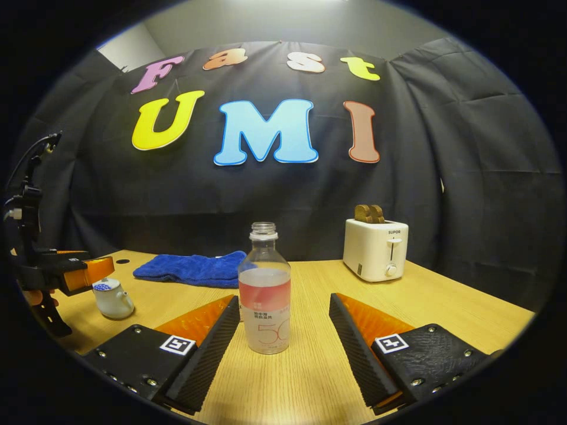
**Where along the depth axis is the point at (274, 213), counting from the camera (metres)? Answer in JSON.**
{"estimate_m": 0.631}

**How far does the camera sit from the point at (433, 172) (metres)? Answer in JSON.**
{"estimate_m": 0.565}

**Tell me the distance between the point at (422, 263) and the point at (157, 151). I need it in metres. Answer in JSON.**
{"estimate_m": 1.170}

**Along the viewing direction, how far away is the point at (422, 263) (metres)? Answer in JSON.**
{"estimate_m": 0.572}

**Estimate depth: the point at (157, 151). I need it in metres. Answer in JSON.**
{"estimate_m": 0.605}

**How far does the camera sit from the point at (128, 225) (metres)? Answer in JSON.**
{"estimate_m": 0.576}

